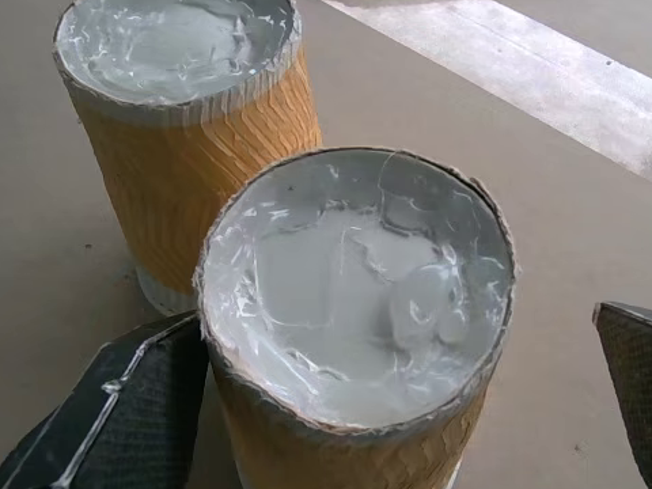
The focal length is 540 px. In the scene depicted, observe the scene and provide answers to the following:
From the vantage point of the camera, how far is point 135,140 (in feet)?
0.387

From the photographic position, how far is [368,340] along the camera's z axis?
8.6 cm

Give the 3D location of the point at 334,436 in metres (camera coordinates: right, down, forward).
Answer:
(0.001, 0.030, 0.080)

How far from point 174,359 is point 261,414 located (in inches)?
0.66

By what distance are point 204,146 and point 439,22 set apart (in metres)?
0.179

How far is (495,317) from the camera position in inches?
3.20

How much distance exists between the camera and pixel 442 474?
0.332ft

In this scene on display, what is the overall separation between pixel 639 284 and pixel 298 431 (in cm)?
13.8

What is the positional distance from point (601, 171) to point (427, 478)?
5.95 inches

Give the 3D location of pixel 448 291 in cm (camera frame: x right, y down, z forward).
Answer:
(2.0, 0.8, 8.5)

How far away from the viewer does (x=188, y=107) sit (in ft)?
0.369

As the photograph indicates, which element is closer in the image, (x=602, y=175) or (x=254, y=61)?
(x=254, y=61)

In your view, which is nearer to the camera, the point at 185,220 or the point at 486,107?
the point at 185,220

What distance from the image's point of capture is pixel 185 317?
95 mm

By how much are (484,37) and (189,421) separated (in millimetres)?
226

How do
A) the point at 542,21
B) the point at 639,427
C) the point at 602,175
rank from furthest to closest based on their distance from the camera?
the point at 542,21
the point at 602,175
the point at 639,427

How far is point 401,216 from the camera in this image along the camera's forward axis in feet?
0.292

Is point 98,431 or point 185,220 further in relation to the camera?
point 185,220

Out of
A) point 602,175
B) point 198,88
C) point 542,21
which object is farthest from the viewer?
point 542,21

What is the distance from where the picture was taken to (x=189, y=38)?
0.125 metres

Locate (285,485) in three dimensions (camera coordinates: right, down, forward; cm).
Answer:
(-0.7, 4.4, 9.6)

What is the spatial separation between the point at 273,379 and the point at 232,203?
3.0 centimetres

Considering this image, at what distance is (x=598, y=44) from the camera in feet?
0.797
